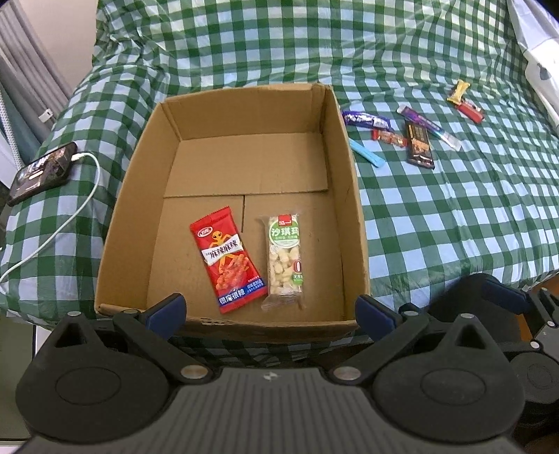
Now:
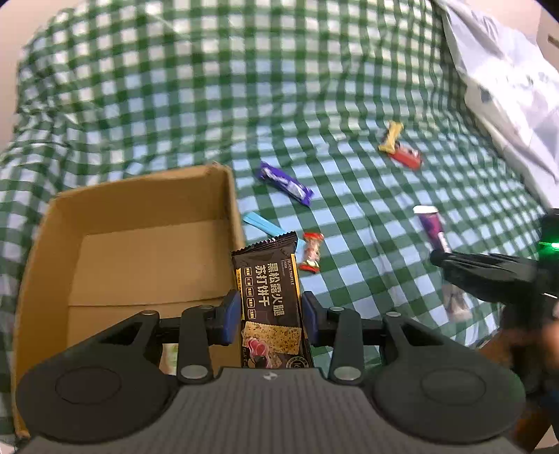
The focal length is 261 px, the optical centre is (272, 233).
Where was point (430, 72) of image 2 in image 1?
[494, 42]
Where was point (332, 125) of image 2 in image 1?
[407, 74]
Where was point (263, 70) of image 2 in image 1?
[346, 18]
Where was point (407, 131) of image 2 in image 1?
[472, 90]
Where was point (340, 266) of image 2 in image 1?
[413, 185]
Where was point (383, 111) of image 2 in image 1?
[451, 69]
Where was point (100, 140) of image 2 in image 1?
[190, 66]
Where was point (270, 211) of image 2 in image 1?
[355, 133]
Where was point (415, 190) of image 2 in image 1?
[477, 139]
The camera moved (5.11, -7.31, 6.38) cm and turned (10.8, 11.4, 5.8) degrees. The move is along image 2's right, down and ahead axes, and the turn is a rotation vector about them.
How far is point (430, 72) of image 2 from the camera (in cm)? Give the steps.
Same point in image 1: (494, 42)
Lens distortion: too large to triangulate
Depth ≈ 59.7 cm
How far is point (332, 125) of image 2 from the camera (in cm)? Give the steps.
Same point in image 1: (407, 74)
Lens distortion: too large to triangulate
Depth ≈ 58.8 cm
